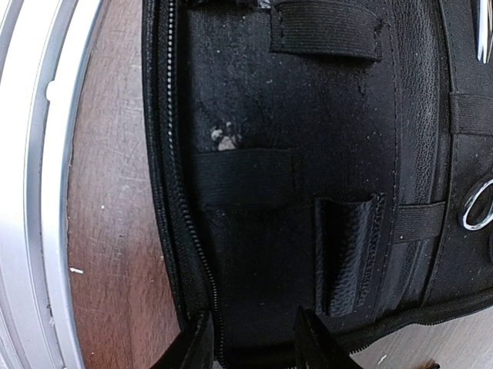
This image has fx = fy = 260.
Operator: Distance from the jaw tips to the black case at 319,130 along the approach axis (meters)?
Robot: 0.024 meters more.
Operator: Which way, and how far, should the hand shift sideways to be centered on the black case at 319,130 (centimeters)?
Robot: 2.2 centimeters to the right, roughly.
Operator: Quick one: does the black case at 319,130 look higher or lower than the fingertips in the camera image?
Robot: The black case at 319,130 is higher in the camera image.
